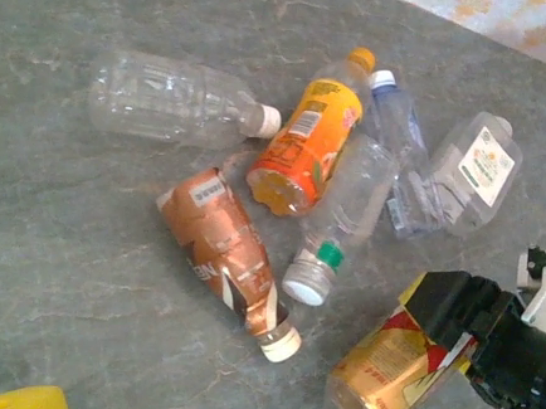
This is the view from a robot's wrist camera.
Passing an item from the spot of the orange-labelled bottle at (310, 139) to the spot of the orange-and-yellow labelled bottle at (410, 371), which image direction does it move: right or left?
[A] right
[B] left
[A] right
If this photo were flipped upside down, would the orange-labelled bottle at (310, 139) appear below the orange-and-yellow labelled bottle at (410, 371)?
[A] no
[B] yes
[B] yes
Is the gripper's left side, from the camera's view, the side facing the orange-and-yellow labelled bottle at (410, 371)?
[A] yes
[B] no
[B] no
